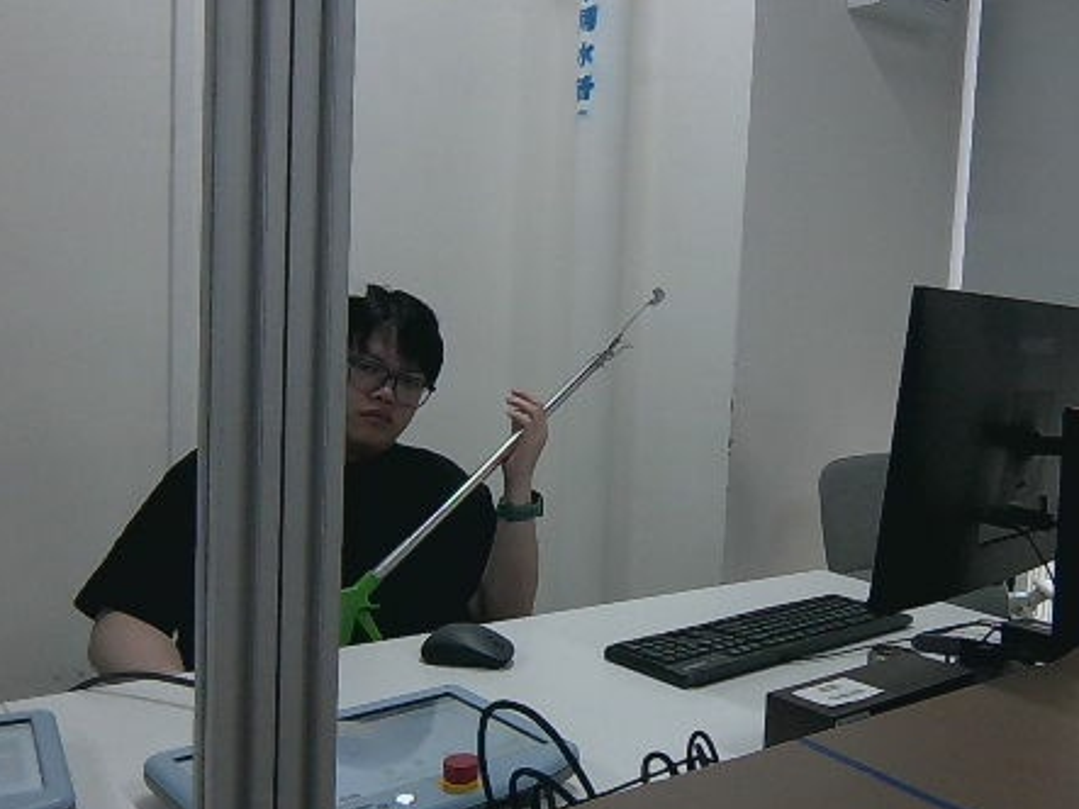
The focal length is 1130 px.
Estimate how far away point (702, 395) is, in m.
2.569
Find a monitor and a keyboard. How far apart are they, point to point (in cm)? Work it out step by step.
Monitor: pixel (992, 469), depth ≈ 122.5 cm
Keyboard: pixel (727, 646), depth ≈ 135.3 cm
Offset in the image plane ≈ 35.7 cm
Depth offset = 135.3 - 122.5 = 12.8 cm
Total distance = sqrt(offset in the image plane^2 + depth offset^2) = sqrt(35.7^2 + 12.8^2) = 37.9 cm
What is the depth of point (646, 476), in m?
2.685
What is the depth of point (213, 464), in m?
0.519
